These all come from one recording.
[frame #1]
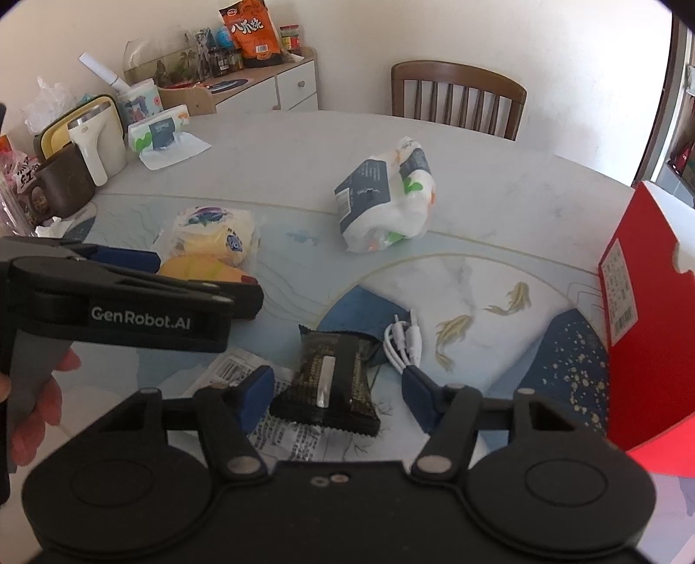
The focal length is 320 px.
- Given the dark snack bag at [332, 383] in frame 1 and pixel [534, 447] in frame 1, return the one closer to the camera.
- pixel [534, 447] in frame 1
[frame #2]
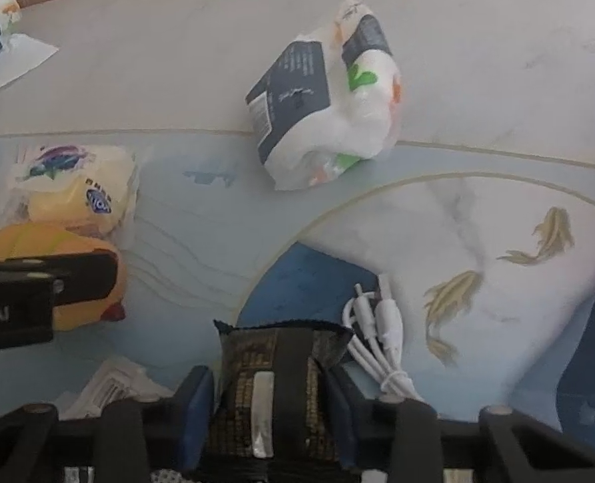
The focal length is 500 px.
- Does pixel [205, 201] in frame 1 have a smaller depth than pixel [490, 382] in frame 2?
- no
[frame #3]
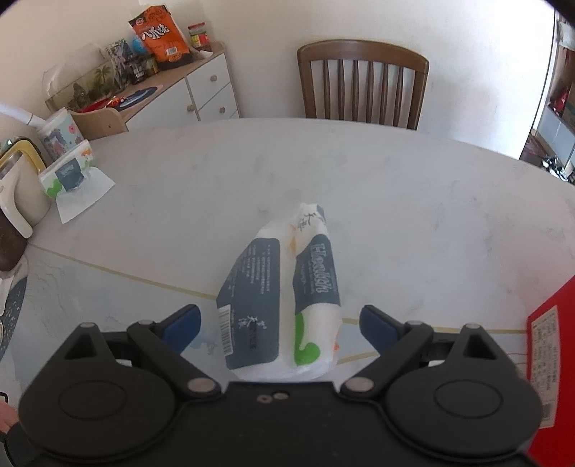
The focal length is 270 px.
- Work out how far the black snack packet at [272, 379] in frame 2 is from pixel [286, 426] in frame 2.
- 0.016m
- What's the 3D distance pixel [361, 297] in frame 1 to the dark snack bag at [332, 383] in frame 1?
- 0.108m
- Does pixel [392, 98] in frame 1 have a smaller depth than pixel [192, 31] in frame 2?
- no
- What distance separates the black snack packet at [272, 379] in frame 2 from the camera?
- 0.135m
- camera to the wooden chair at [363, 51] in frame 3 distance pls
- 0.695m
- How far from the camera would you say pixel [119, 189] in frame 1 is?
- 0.404m
